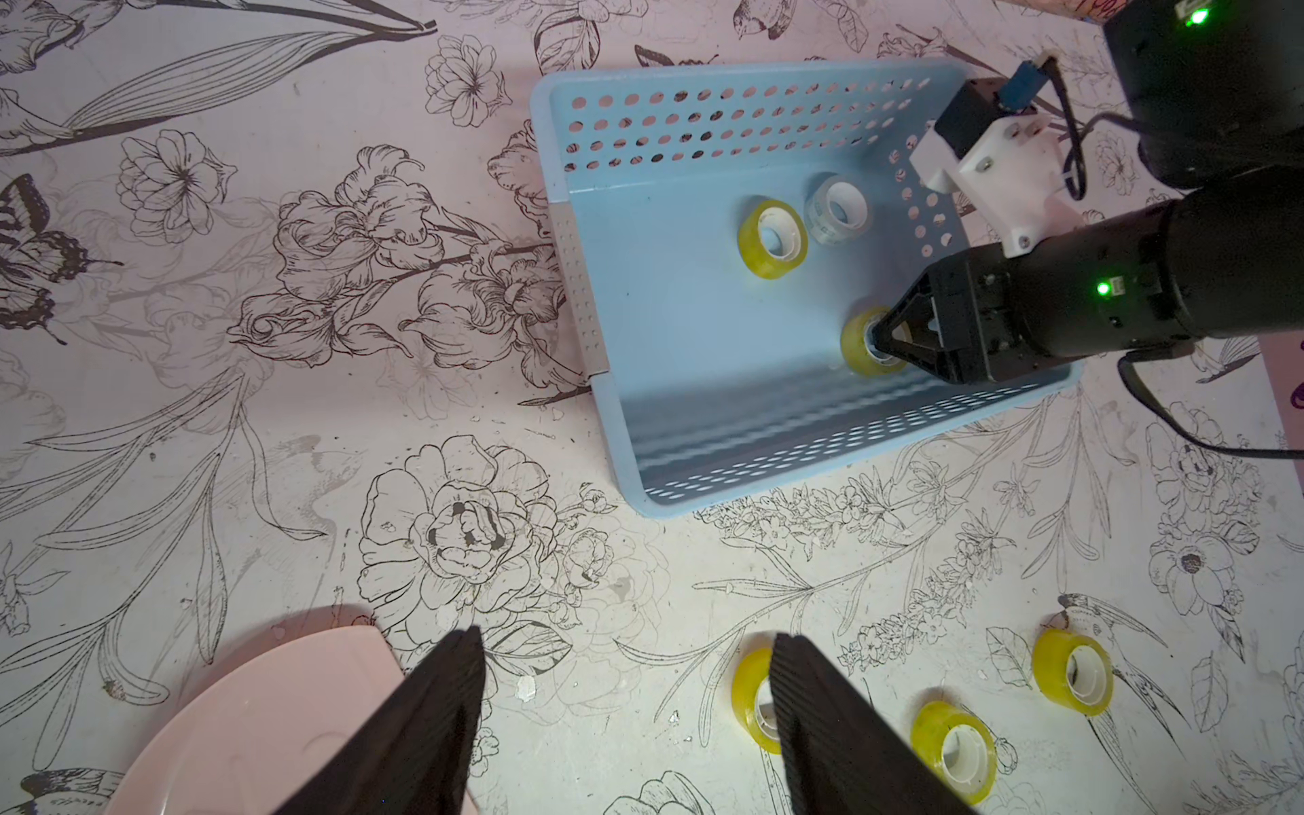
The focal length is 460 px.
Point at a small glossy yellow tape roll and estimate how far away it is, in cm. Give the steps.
Position in the image: (776, 216)
Edges: (747, 266), (799, 215)
Size in the image = √((799 - 747)² + (266 - 215)²) = 73 px
Actual size ≈ 5.0 cm
Distance = focal length · actual size / size in the image = 460 · 5.0 / 73 = 31.5 cm
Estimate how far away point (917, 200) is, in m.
0.34
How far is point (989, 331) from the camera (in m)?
0.22
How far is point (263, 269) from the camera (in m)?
0.26
